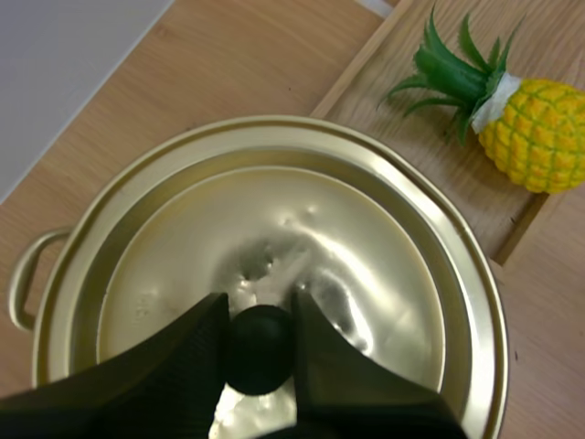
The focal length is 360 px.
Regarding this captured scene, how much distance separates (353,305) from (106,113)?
0.234 meters

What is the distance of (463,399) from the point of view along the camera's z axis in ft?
0.411

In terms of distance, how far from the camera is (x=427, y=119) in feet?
0.805

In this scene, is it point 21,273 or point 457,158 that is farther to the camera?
point 457,158

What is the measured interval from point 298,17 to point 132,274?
0.747 ft

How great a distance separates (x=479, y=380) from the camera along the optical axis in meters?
0.125

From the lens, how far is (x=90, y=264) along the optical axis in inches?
5.33

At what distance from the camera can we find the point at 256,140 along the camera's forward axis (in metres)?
0.138

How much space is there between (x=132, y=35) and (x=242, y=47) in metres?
0.084

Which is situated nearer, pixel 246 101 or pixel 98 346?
pixel 98 346

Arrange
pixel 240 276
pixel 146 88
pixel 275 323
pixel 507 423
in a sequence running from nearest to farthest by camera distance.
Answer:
pixel 275 323
pixel 240 276
pixel 507 423
pixel 146 88

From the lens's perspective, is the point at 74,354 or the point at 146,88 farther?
the point at 146,88

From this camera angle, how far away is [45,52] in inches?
10.69

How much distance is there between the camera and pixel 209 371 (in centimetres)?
10.5

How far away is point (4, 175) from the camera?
25.2 cm

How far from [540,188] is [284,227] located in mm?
162

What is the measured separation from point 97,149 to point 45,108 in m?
0.053

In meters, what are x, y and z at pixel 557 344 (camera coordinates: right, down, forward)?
(0.167, 0.082, 0.228)

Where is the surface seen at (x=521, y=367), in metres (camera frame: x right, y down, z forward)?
(0.143, 0.097, 0.226)

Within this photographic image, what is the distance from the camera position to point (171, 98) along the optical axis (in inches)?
10.37

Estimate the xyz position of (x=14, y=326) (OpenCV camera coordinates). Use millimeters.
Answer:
(-194, 74, 240)

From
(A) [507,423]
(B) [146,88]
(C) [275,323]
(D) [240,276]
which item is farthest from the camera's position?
(B) [146,88]

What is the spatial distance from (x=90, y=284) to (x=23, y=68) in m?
0.233
